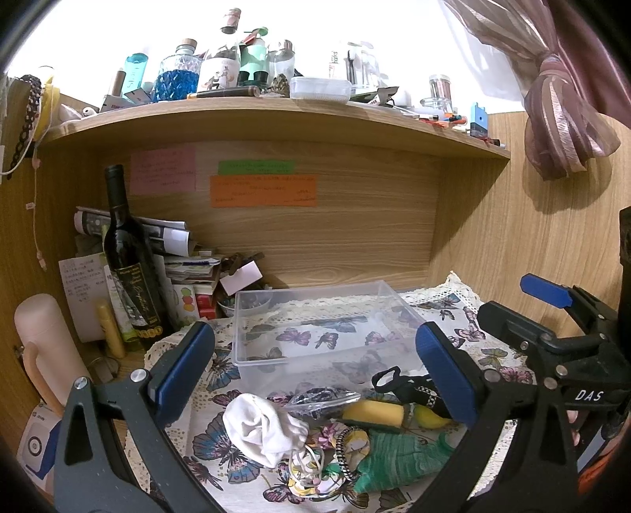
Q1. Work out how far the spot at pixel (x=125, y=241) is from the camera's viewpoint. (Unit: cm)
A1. 24.3 cm

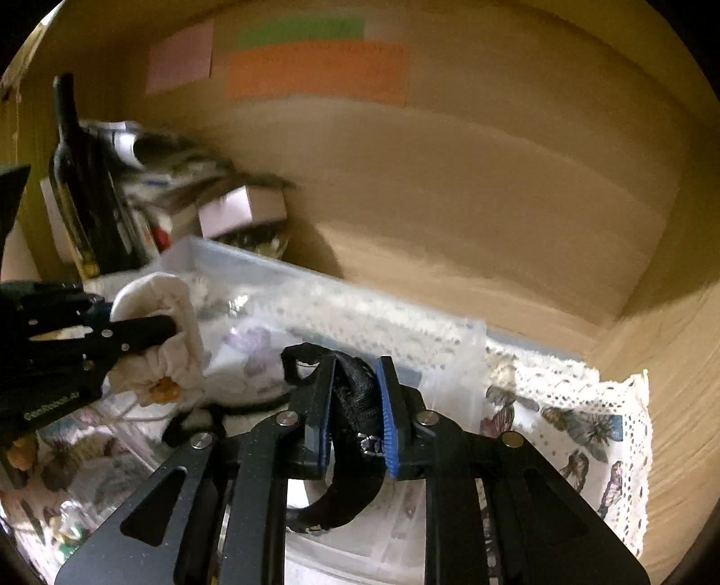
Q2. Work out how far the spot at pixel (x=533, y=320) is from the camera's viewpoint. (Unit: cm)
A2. 28.3 cm

